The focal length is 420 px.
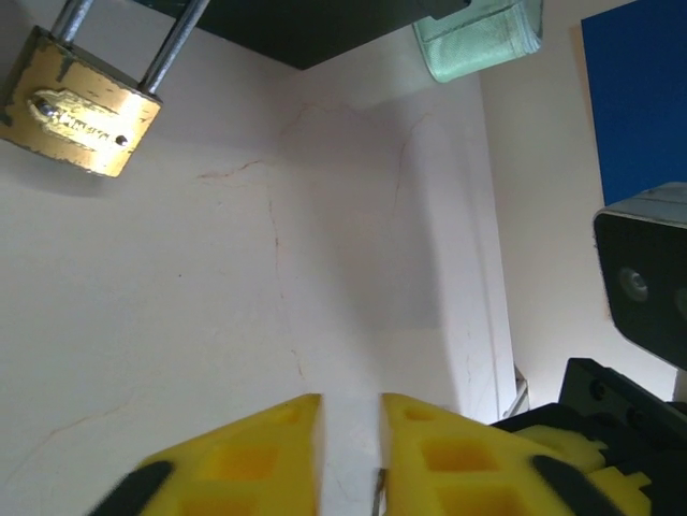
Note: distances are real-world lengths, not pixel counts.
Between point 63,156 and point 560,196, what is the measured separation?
0.611 m

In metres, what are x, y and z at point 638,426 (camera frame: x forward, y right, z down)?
(0.120, 0.084, 0.049)

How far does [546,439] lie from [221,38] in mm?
181

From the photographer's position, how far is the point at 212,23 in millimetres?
156

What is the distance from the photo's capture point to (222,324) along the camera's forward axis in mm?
153

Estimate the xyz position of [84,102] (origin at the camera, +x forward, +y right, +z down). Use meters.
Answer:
(0.098, -0.061, -0.036)

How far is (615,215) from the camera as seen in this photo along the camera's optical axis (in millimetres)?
111

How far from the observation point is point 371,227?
0.260m

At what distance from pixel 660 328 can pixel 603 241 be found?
27 millimetres

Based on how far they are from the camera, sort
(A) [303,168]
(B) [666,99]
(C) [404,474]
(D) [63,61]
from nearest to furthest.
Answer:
(C) [404,474]
(D) [63,61]
(A) [303,168]
(B) [666,99]

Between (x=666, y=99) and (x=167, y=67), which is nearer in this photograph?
(x=167, y=67)

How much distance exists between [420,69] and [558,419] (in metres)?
0.324

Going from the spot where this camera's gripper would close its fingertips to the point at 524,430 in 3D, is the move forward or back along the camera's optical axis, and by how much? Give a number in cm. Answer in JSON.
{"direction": "forward", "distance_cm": 2.8}

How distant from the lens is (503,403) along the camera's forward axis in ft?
1.618

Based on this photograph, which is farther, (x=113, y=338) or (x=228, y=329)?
(x=228, y=329)

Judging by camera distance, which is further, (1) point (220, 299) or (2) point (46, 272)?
(1) point (220, 299)

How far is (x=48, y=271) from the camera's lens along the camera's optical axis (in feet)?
0.351

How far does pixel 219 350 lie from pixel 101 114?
0.280 feet

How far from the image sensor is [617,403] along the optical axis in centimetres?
12.8

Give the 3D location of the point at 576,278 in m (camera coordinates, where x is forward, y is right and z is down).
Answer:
(0.574, 0.318, 0.032)

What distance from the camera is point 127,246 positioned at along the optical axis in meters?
0.125

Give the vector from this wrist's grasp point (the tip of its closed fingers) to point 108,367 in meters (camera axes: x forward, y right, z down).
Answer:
(0.024, -0.068, -0.004)

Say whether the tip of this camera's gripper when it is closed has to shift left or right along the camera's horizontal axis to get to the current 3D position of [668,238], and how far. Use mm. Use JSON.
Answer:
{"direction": "right", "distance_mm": 74}

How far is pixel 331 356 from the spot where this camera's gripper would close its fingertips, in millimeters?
116

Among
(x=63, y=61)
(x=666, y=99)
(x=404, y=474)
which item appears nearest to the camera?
(x=404, y=474)

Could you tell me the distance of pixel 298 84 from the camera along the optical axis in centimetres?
21.0

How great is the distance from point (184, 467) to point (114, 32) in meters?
0.129
